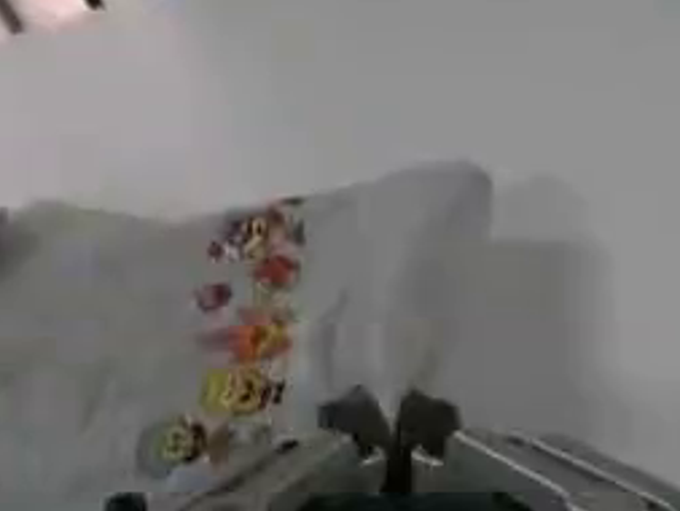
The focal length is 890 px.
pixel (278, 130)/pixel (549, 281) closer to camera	pixel (549, 281)
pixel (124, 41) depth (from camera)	54.1 cm
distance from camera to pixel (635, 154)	30.0 cm
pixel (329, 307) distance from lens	28.4 cm
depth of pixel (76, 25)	59.2 cm
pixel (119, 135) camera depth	44.8 cm
